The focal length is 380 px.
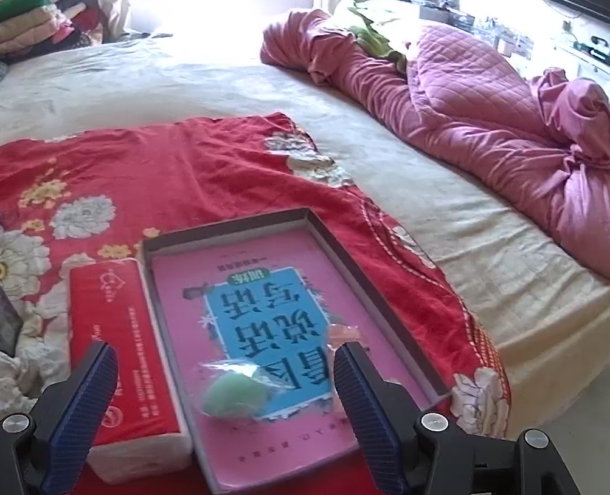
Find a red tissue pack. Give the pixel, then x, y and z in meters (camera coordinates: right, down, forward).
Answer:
(127,355), at (-0.128, 0.080, 0.246)

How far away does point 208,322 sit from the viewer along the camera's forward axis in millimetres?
377

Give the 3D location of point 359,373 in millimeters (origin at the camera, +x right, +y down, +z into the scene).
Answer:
(16, 35, 101)

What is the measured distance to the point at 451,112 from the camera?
0.764 metres

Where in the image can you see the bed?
[176,87]

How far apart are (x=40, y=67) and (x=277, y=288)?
1543 mm

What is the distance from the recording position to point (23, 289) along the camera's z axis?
1.195 ft

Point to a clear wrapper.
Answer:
[231, 391]

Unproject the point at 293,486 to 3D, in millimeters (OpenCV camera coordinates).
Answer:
(0, 192, 260)

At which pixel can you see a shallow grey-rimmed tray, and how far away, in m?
(350, 280), 0.443 m

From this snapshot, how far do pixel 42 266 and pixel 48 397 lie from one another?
416 mm

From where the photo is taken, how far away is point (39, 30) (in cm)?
127.9

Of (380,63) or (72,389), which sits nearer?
(72,389)

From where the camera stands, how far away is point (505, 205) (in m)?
0.653

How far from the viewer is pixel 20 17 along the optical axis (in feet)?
3.907

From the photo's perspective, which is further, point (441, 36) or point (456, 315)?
point (441, 36)

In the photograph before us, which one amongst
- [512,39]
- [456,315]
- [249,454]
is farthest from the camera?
[512,39]

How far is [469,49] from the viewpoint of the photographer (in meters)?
0.928

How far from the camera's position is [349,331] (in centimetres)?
36.7

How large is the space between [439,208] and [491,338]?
261 millimetres

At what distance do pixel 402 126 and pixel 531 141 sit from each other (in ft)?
1.048
